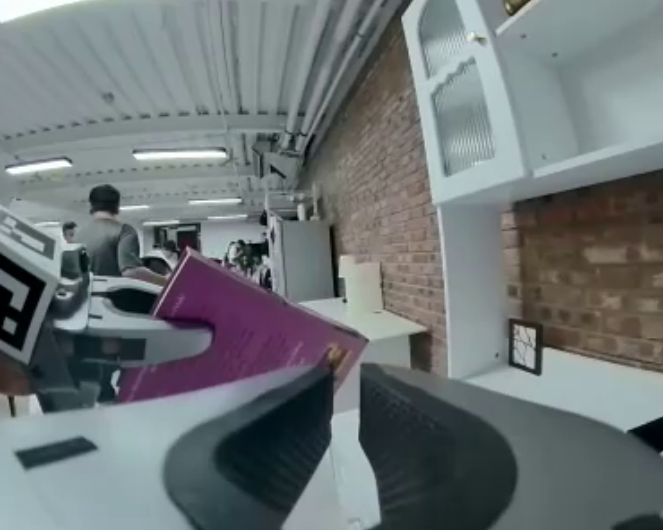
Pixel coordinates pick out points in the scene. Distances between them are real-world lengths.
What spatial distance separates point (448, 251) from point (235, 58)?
8.149 ft

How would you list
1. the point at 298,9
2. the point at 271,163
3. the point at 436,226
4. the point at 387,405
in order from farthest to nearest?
the point at 271,163, the point at 298,9, the point at 436,226, the point at 387,405

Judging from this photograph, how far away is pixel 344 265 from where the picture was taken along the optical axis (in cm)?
210.1

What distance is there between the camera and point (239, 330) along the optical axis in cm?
23.7

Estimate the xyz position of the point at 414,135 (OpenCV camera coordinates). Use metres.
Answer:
(0.415, -0.650, 1.226)

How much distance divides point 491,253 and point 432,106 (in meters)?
0.457

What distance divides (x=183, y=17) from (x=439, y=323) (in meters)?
2.606

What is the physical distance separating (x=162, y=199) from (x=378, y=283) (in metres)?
4.066

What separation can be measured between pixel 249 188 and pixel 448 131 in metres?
4.016

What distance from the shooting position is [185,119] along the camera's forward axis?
283.0cm

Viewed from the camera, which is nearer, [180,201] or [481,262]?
[481,262]

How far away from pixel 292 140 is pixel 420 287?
8.191 ft

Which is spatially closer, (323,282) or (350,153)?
(350,153)

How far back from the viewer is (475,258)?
0.710 meters

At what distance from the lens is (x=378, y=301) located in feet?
5.933

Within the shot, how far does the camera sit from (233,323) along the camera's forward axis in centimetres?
23.4

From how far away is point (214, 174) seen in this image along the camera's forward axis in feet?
12.677

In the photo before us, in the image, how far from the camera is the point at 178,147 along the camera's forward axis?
3.392 m

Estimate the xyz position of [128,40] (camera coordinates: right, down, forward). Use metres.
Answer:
(-1.657, -1.714, 1.447)

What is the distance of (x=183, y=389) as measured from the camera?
0.709 ft

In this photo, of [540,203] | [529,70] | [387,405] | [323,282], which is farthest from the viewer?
[323,282]

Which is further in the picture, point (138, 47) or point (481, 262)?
point (138, 47)

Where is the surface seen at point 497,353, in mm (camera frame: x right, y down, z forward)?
(506, 285, 743)
